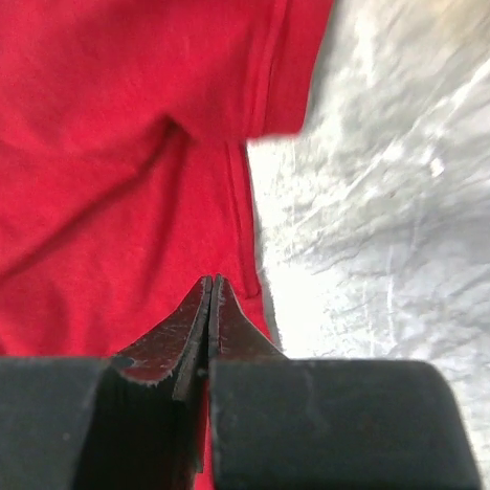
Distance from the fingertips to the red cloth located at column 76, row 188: 110 millimetres.
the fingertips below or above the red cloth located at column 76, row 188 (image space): Below.
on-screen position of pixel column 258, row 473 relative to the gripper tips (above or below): Below.
